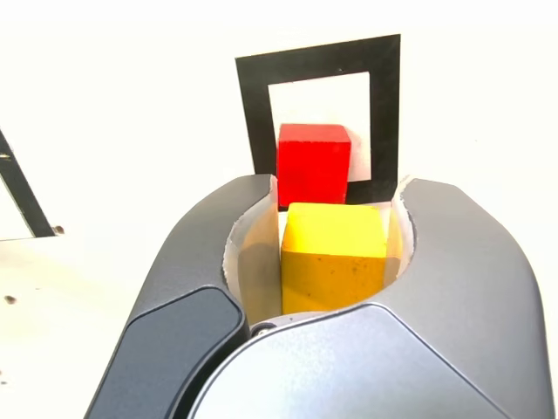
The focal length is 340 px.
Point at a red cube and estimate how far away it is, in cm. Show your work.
Position in the image: (312, 152)
Edge pixels: (277, 165), (348, 165)
Apparent size = 348 - 277 = 71 px
True size ~ 3.9 cm
Distance from the camera = focal length * true size / apparent size = 340 * 3.9 / 71 = 18.7 cm
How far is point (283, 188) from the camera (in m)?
0.200
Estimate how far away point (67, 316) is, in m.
0.313
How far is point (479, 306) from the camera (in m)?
0.060
